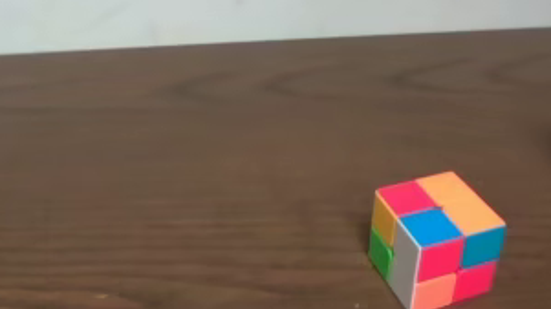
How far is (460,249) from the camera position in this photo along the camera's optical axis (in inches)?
11.62

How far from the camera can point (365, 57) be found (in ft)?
1.893

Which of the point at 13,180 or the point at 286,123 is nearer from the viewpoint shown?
the point at 13,180

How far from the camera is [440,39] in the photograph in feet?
2.007

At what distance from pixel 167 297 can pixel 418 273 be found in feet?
0.443

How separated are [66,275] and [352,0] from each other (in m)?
0.392

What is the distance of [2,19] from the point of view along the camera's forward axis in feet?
1.893

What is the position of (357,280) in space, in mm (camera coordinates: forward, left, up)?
(335, -46, -71)

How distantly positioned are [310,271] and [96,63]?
0.345m

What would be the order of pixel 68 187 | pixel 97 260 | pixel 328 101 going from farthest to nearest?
pixel 328 101, pixel 68 187, pixel 97 260

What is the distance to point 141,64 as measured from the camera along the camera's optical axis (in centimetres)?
57.3

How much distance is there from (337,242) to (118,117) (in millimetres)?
227

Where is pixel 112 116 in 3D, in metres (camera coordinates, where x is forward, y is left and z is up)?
(0.493, 0.136, 0.032)

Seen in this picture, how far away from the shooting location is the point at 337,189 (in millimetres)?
405

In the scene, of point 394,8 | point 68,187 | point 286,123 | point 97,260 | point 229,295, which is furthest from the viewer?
point 394,8

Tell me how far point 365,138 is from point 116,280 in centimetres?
21.6

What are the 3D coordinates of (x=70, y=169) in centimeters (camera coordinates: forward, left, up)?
(43.1, 14.9, -1.1)

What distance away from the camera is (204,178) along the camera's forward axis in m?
0.418

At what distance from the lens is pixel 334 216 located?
381mm

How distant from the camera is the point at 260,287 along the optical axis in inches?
13.09

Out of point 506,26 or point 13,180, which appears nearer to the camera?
point 13,180

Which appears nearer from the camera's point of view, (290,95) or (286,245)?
(286,245)

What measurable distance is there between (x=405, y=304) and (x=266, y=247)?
8.9 cm
